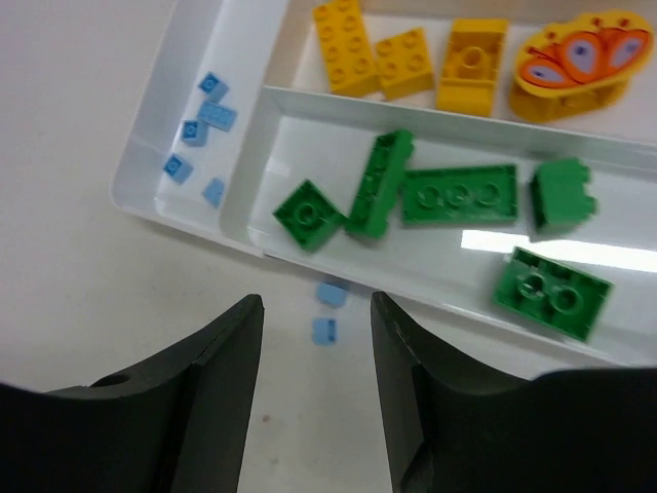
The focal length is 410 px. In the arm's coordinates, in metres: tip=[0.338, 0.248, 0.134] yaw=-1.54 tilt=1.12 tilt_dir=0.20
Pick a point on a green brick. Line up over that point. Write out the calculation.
Green brick: pixel (550, 293)
Where the gripper would land: (381, 316)
Gap right in the picture ≈ 0.091 m
Gap up in the picture ≈ 0.008 m
Picture right, in the arm's axes = (cos(yaw), sin(yaw)) = (cos(-1.54), sin(-1.54)) = (0.031, -1.000)
Picture up, in the arm's axes = (-sin(yaw), cos(yaw)) = (1.000, 0.031)
Move = gap right × picture right + gap up × picture up = 0.091 × (0.031, -1.000) + 0.008 × (1.000, 0.031) = (0.011, -0.091) m
New position = tip + move = (0.338, 0.248) + (0.011, -0.091) = (0.349, 0.157) m
Length of the move = √(0.011² + (-0.091)²) = 0.092 m
Already lined up (within 0.02 m)? 0.092 ≥ 0.02, so no
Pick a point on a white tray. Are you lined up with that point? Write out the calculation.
White tray: pixel (295, 133)
Where the gripper would land: (381, 316)
Gap right in the picture ≈ -0.054 m
Gap up in the picture ≈ 0.128 m
Picture right, in the arm's axes = (cos(yaw), sin(yaw)) = (cos(-1.54), sin(-1.54)) = (0.031, -1.000)
Picture up, in the arm's axes = (-sin(yaw), cos(yaw)) = (1.000, 0.031)
Move = gap right × picture right + gap up × picture up = -0.054 × (0.031, -1.000) + 0.128 × (1.000, 0.031) = (0.126, 0.058) m
New position = tip + move = (0.338, 0.248) + (0.126, 0.058) = (0.464, 0.306) m
Length of the move = √(0.126² + 0.058²) = 0.139 m
Lined up (within 0.02 m)? 0.139 ≥ 0.02, so no
